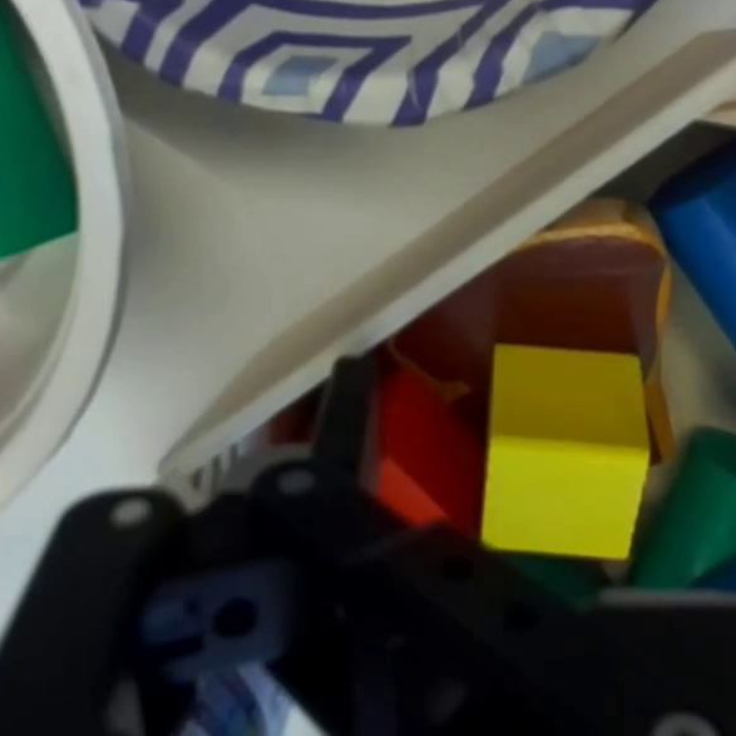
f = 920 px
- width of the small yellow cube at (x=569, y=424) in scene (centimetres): 3
